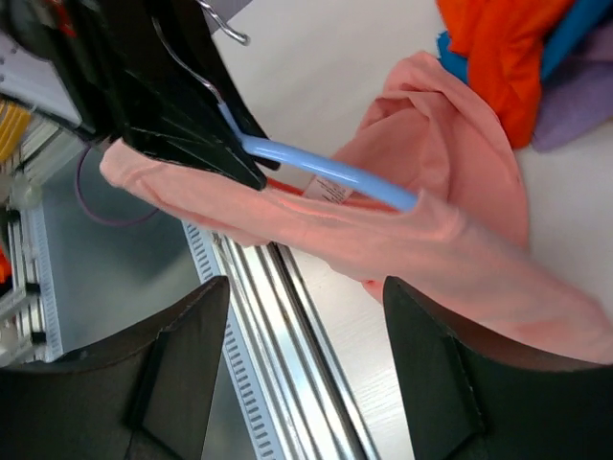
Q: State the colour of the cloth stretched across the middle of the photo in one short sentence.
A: The cloth is light pink.
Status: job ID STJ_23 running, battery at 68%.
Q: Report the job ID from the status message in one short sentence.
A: The job ID is STJ_23.
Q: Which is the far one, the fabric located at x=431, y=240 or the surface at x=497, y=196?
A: the surface at x=497, y=196
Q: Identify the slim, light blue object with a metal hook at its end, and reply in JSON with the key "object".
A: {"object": "clothes hanger"}
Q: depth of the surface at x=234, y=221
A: 32cm
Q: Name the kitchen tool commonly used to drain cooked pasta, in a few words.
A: A colander
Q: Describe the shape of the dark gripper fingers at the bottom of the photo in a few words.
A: Tapered with rounded tips
